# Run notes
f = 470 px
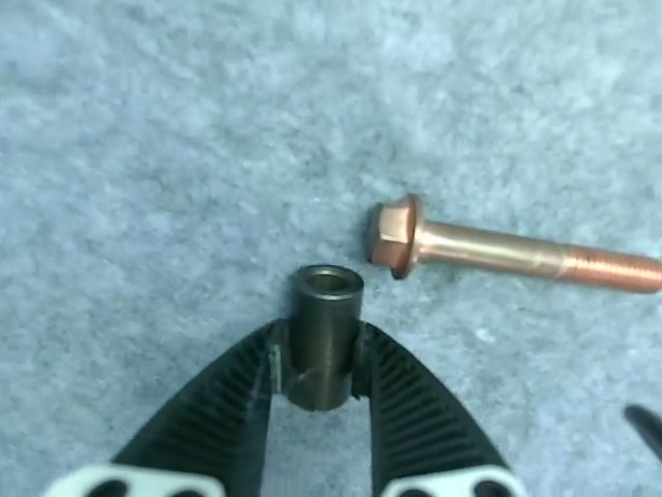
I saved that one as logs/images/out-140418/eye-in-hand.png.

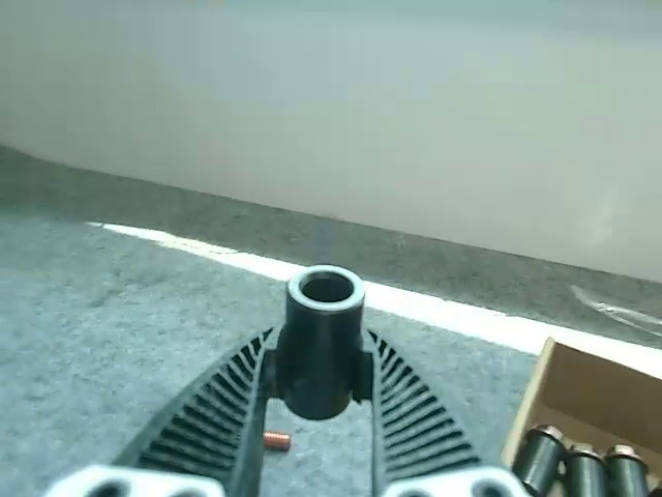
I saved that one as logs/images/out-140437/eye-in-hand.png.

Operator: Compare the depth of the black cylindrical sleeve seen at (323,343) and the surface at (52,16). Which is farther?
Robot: The surface at (52,16) is more distant.
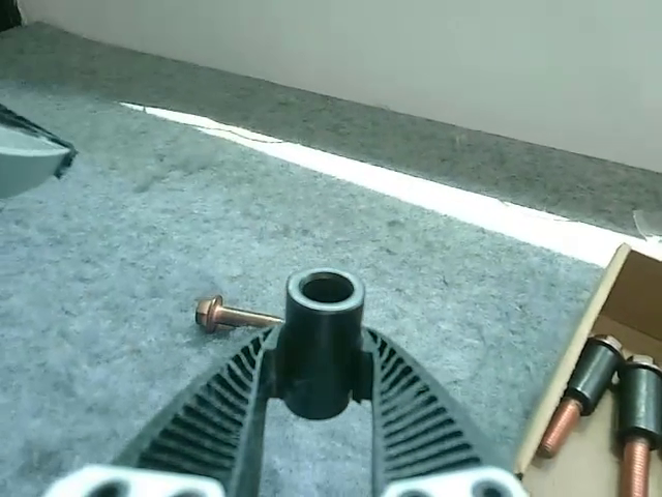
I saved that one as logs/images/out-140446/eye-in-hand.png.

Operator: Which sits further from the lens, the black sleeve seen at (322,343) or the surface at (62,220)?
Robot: That would be the surface at (62,220).
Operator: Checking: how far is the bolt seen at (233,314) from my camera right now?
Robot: About 10.0 inches from the camera.
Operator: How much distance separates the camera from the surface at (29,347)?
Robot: The surface at (29,347) sits about 9.7 inches away.
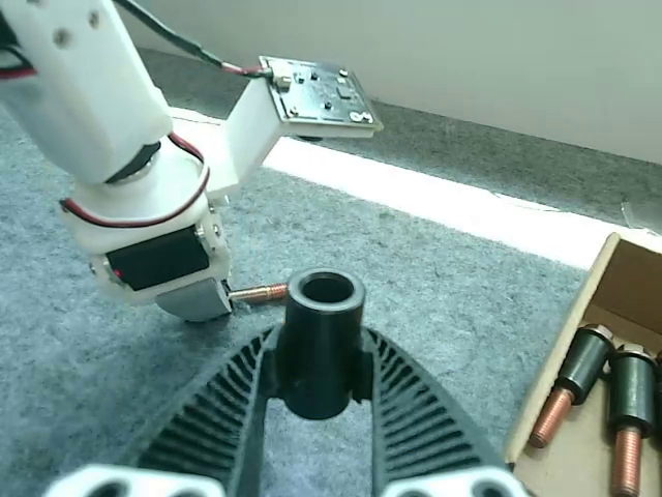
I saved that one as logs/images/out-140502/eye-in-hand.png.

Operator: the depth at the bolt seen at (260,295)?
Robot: I'd say 10.5 inches.
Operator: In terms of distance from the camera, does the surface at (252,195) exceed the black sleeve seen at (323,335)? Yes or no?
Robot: yes
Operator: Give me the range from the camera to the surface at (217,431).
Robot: 3.5 inches.
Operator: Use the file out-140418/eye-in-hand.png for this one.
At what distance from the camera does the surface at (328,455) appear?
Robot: 5.9 inches from the camera.
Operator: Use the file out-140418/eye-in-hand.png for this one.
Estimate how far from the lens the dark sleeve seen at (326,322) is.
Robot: About 4.2 inches from the camera.
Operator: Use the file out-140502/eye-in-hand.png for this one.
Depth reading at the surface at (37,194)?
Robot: Approximately 13.4 inches.
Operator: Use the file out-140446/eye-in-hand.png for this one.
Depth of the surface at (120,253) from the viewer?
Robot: About 11.9 inches.
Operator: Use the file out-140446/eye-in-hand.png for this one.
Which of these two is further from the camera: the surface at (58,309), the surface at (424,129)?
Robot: The surface at (424,129) is further away.
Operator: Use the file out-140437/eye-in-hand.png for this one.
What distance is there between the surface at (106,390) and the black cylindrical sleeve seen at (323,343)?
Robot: Best guess: 9.3 inches.
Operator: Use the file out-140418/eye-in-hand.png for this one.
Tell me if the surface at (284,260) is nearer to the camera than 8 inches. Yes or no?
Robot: yes
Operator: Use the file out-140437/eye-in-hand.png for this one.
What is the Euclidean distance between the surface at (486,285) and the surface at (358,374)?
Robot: My estimate is 12.7 inches.
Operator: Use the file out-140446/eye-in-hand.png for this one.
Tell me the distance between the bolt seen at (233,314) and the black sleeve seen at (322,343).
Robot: The distance is about 6.0 inches.
